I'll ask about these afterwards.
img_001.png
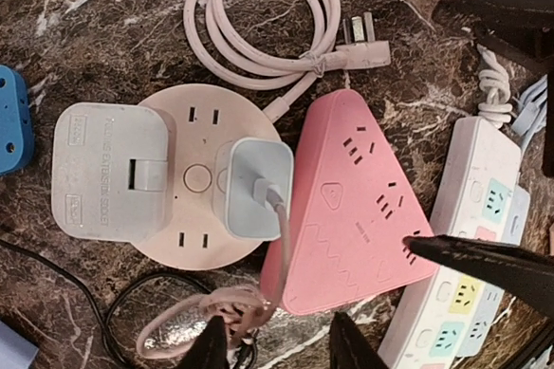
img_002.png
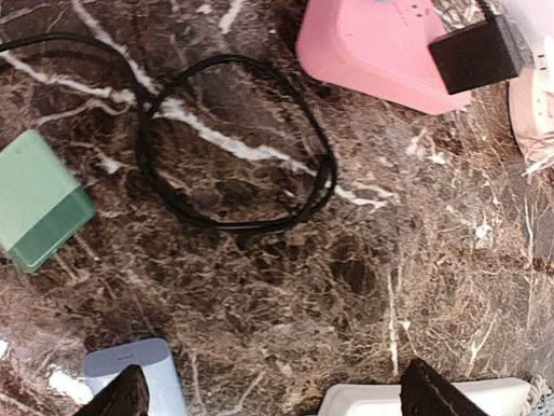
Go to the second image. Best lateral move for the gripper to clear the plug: right.
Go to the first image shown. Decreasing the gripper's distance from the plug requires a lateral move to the right.
